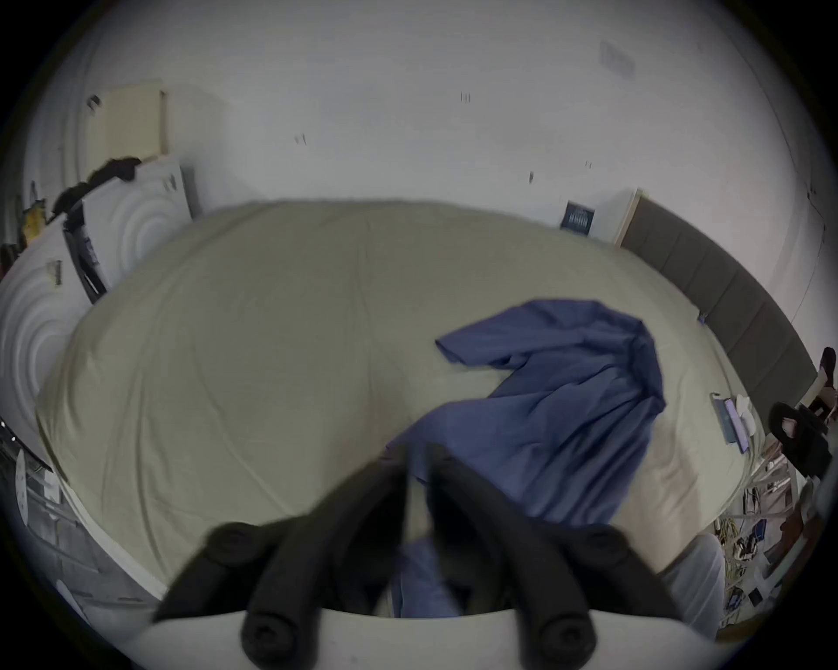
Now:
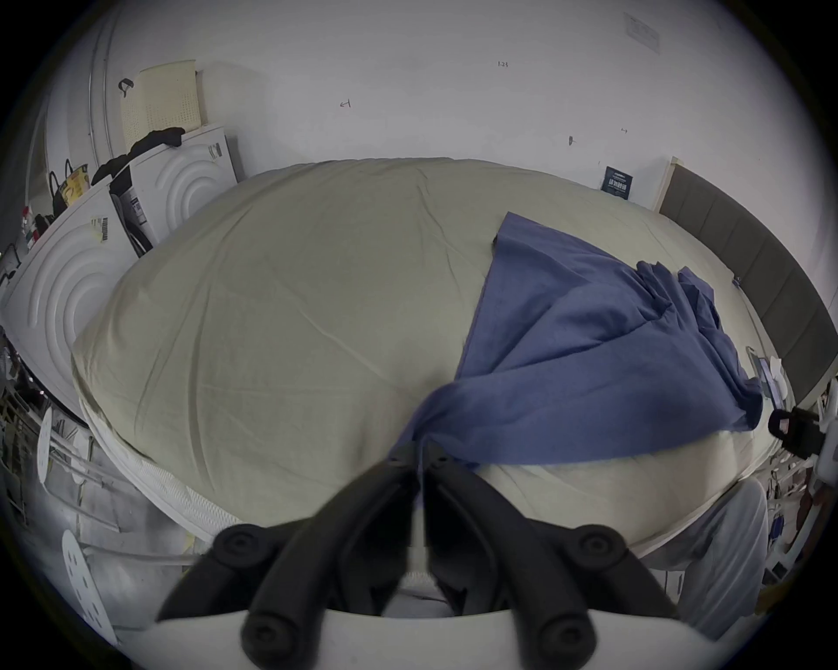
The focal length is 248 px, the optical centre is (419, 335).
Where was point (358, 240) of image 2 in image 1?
[282, 334]
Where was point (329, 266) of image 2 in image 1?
[249, 372]
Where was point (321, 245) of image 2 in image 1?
[245, 339]
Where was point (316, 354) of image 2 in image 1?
[238, 491]
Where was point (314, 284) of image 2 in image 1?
[233, 397]
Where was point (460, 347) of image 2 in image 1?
hidden
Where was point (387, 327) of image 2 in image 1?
[302, 466]
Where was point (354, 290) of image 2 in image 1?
[271, 411]
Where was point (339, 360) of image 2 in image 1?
[259, 500]
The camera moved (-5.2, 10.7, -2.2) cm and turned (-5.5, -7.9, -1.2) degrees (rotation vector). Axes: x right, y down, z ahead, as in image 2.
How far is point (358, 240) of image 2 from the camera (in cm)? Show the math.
Same point in image 1: (282, 334)
Lens distortion: too large to triangulate
Depth ≈ 34.9 cm
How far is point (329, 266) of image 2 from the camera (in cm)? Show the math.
Same point in image 1: (249, 372)
Lens distortion: too large to triangulate
Depth ≈ 30.8 cm
